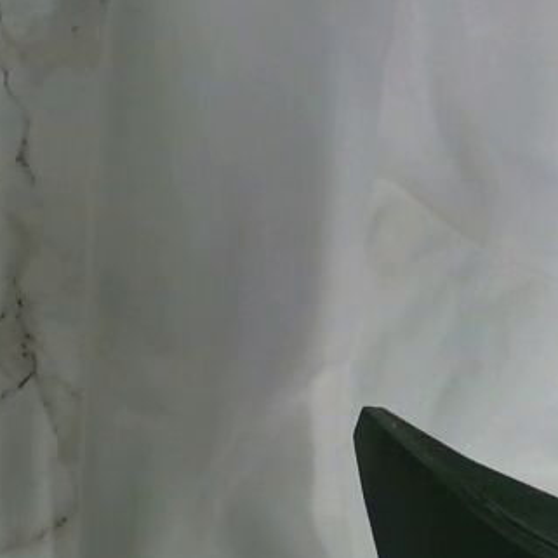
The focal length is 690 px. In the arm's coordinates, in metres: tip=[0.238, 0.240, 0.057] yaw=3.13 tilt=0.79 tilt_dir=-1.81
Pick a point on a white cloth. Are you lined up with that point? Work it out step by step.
White cloth: pixel (419, 167)
Where the gripper would land, going straight down: (133, 392)
Offset right in the image ≈ 0.084 m
Offset up in the image ≈ 0.062 m
Image right, in the arm's axes = (cos(yaw), sin(yaw)) = (cos(3.13), sin(3.13)) = (-1.000, 0.012)
Image up, in the arm's axes = (-sin(yaw), cos(yaw)) = (-0.012, -1.000)
Move = offset right · image right + offset up · image up = 0.084 · (-1.000, 0.012) + 0.062 · (-0.012, -1.000) = (-0.085, -0.061) m
Target = tip + move = (0.238, 0.240) + (-0.085, -0.061) = (0.153, 0.179) m
Length of the move = √((-0.085)² + (-0.061)²) = 0.105 m
Lined up (within 0.02 m)? 0.105 ≥ 0.02, so no
